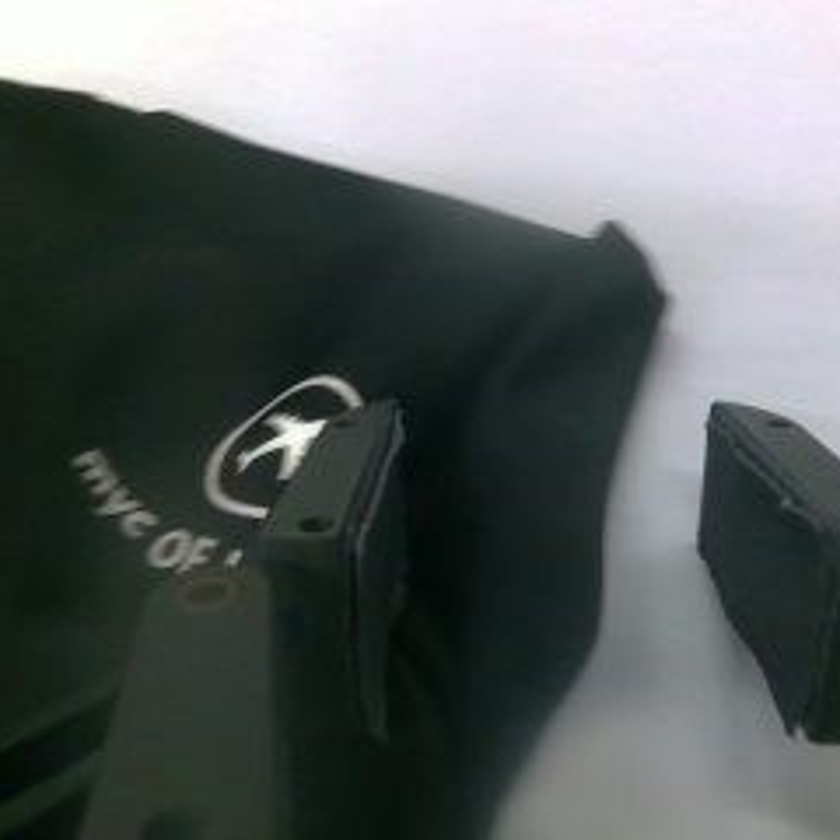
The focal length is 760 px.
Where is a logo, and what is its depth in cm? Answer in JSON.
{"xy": [257, 456], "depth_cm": 11.6}
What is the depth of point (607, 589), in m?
0.09
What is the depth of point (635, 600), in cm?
9.2
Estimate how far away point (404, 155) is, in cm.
15.5
